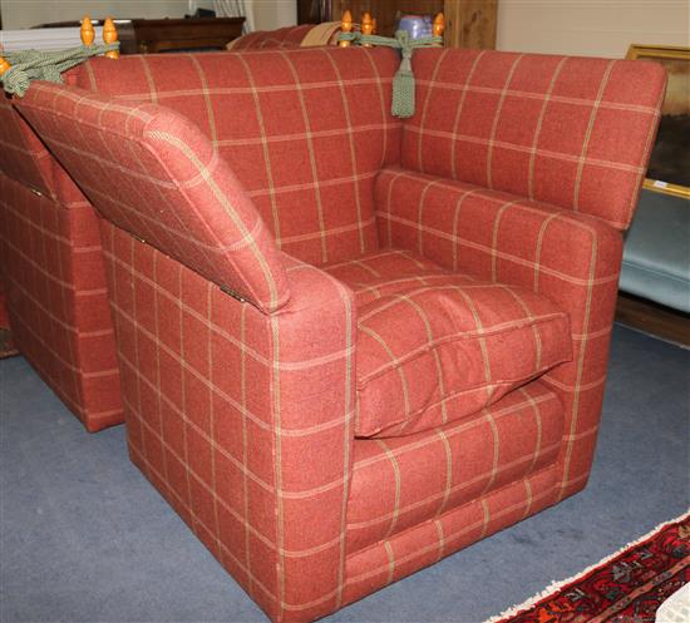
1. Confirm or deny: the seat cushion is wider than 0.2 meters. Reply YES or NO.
YES
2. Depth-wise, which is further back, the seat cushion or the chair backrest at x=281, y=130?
The chair backrest
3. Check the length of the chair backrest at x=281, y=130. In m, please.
0.76 meters
